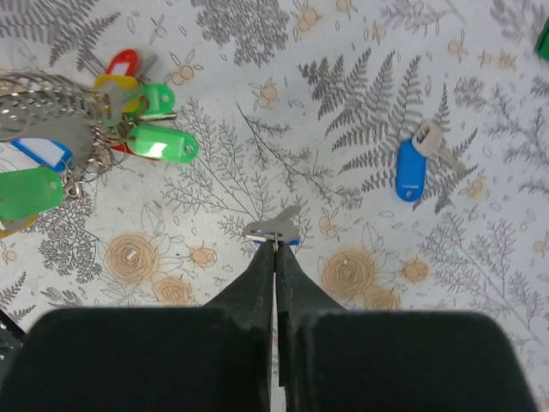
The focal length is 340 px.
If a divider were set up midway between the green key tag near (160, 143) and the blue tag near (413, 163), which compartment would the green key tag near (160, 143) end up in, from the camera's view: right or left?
left
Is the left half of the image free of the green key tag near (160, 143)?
no
